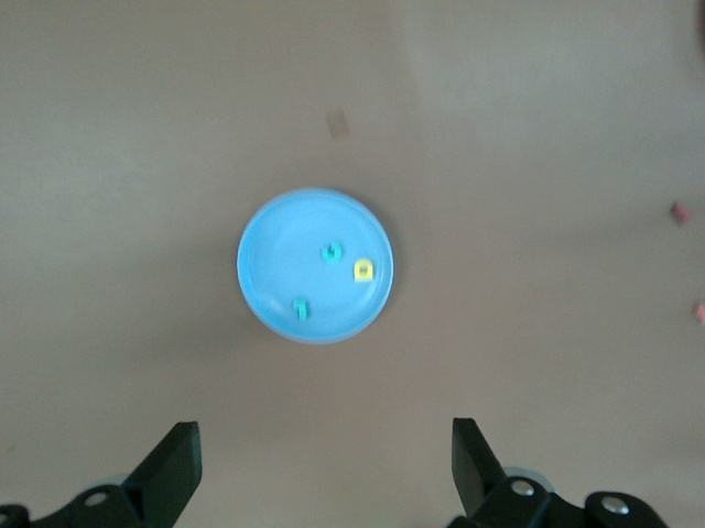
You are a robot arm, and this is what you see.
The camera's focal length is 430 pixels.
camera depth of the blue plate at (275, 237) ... 55 centimeters
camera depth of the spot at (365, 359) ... 60 centimeters
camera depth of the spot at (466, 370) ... 60 centimeters
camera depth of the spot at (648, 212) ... 54 centimeters
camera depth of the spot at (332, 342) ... 60 centimeters
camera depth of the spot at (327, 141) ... 53 centimeters
